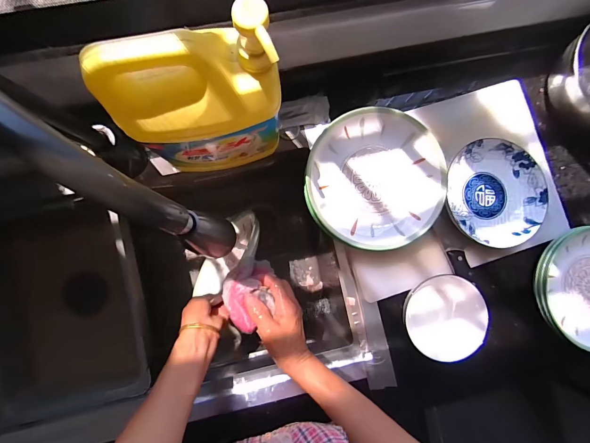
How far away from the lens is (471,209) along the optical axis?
0.53 metres

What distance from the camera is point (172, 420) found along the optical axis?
0.36 meters

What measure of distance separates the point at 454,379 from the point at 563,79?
1.40m

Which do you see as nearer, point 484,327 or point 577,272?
point 484,327

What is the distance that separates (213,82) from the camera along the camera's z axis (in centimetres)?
29.1

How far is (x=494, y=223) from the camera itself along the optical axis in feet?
1.74

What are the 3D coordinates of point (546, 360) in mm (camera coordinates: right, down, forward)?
(958, 528, 1177)

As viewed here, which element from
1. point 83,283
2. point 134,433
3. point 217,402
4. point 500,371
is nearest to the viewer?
point 134,433

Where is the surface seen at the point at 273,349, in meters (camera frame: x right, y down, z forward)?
(-0.029, 0.172, 0.416)

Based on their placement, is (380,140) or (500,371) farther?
(500,371)

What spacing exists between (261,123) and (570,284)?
598 mm

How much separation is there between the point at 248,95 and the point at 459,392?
1.72 meters

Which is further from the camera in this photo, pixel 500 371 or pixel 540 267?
pixel 500 371

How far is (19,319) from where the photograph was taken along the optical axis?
54.1 cm

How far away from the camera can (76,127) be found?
1.304 feet

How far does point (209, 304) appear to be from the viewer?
1.650 ft

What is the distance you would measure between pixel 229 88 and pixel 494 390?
1.70 meters

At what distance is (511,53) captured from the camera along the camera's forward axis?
1.802 feet

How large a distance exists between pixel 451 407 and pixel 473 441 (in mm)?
153

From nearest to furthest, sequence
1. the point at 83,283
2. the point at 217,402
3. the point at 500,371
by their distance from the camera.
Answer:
1. the point at 217,402
2. the point at 83,283
3. the point at 500,371

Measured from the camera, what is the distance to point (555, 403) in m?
1.20

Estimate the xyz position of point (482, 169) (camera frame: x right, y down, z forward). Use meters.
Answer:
(0.328, -0.091, 0.543)

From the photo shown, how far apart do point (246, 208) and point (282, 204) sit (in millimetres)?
82
